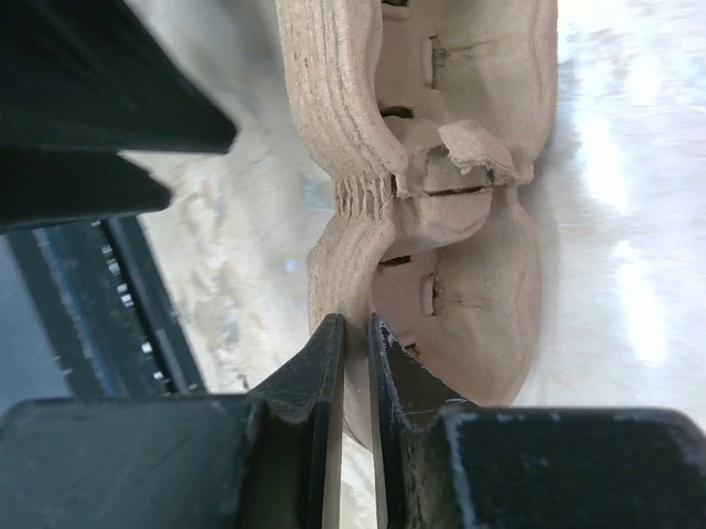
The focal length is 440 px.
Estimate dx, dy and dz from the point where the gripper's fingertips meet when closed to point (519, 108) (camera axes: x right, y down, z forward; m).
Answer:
(0.063, -0.081, 0.019)

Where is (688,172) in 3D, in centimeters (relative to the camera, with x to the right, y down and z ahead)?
(13.9, -4.2, 18.2)

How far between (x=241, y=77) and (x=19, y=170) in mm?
131

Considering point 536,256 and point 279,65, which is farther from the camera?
point 279,65

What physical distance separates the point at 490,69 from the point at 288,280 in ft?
0.546

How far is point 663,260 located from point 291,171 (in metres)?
0.195

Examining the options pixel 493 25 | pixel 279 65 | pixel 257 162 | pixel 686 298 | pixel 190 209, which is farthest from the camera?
pixel 190 209

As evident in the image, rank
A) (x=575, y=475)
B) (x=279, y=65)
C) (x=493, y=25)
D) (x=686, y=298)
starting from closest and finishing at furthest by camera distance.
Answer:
1. (x=575, y=475)
2. (x=493, y=25)
3. (x=686, y=298)
4. (x=279, y=65)

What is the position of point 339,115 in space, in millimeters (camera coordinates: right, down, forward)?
(-7, -48, 133)

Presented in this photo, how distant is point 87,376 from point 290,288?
225 mm

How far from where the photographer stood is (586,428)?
0.107 ft

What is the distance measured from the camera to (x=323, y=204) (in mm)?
253

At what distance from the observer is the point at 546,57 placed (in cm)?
16.0

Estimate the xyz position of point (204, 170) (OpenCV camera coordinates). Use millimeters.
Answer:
(-102, -65, 280)

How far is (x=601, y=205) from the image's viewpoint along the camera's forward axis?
0.198 meters

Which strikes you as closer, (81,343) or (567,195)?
(567,195)

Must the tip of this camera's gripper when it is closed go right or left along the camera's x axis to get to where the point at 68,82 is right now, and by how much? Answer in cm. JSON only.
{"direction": "left", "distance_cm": 7.9}

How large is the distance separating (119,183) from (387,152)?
0.128 meters

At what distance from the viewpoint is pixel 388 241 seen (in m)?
0.145

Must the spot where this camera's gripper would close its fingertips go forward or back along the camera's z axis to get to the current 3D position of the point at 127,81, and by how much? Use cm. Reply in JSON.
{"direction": "back", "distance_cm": 2.1}

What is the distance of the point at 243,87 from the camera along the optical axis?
25.5 centimetres

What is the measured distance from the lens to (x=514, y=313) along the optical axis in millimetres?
183

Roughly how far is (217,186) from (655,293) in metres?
0.251

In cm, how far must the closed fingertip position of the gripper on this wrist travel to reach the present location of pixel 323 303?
1.4

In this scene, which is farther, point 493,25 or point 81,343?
point 81,343

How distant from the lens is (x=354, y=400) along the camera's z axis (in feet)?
0.513

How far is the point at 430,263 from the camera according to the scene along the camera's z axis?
19.3 centimetres
